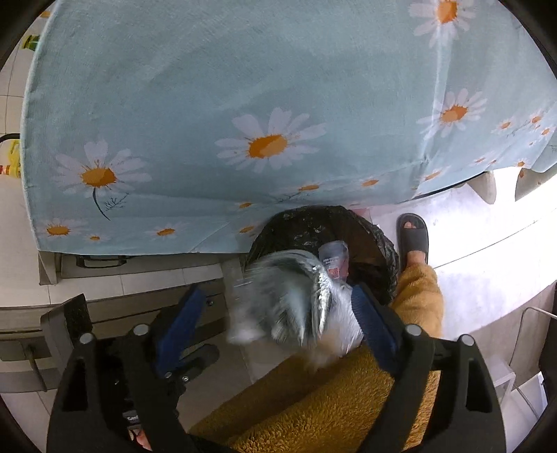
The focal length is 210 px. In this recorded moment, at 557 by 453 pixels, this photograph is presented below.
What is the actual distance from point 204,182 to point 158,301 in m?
0.78

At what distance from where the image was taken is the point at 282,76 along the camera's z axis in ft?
0.20

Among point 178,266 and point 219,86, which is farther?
point 178,266

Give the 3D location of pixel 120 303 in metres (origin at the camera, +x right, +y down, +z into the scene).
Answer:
(-0.554, 0.256, 0.580)

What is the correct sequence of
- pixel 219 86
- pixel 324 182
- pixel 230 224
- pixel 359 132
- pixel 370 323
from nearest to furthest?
pixel 219 86
pixel 370 323
pixel 359 132
pixel 324 182
pixel 230 224

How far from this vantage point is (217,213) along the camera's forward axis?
9.07 inches

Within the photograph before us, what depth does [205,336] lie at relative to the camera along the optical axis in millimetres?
868

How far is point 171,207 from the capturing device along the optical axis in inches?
6.45

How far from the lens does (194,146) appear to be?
93 millimetres

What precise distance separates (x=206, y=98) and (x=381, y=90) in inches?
3.00

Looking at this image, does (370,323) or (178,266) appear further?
(178,266)

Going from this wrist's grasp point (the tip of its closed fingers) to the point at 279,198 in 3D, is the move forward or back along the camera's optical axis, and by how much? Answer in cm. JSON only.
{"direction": "forward", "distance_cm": 8.8}

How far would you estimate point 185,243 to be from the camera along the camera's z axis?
294 millimetres

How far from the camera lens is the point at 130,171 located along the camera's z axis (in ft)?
0.30

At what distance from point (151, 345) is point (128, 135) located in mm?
86

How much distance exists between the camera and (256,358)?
98.6cm

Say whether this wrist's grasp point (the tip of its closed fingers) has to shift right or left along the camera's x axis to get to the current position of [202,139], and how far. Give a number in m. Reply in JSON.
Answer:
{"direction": "left", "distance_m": 0.036}

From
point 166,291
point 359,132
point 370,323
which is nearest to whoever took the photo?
point 370,323

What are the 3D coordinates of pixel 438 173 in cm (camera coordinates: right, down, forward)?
(21.6, -7.7, 21.7)

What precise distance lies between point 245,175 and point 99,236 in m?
0.17

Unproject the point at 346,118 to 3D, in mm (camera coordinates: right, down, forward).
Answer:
(36, -58, 96)

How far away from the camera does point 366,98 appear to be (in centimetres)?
7.9

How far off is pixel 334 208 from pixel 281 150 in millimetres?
195

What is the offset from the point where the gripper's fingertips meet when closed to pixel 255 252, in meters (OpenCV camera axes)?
(-0.036, 0.000, 0.235)

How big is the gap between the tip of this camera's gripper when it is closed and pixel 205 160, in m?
0.09

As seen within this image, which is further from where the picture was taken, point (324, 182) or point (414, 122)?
point (324, 182)

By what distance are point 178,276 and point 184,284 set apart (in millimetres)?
49
